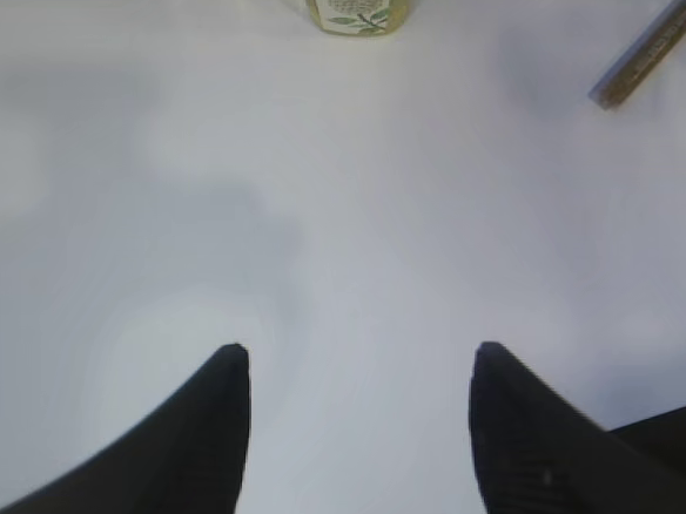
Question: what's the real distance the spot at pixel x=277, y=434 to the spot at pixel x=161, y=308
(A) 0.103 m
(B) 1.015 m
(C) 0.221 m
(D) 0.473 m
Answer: A

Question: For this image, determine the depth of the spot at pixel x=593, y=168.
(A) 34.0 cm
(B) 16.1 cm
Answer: A

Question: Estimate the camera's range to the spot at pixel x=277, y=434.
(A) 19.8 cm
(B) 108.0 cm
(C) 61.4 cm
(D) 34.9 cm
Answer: D

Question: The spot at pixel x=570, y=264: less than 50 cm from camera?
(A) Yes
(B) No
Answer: A

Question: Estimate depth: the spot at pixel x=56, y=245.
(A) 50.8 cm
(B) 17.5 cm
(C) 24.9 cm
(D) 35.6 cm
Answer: D

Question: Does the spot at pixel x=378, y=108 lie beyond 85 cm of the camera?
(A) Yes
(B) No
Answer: B

